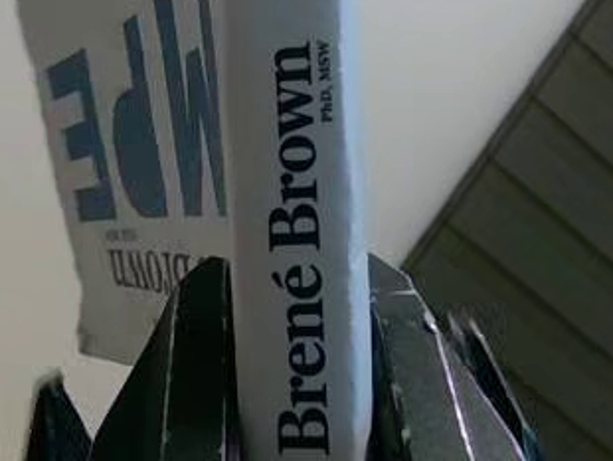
Looking through the camera, the spot at pixel (339, 365) is about 7.0 cm away.
Seen from the camera, of the spot at pixel (250, 234) and the spot at pixel (82, 95) the further one is the spot at pixel (82, 95).
From the lens, the spot at pixel (176, 117) is about 12.9 cm away.
The range from the camera to the spot at pixel (105, 190) is 17.6 cm.
The camera sees the spot at pixel (163, 30) at a depth of 12.6 cm.
The camera sees the spot at pixel (358, 258) at a depth of 6.9 cm.
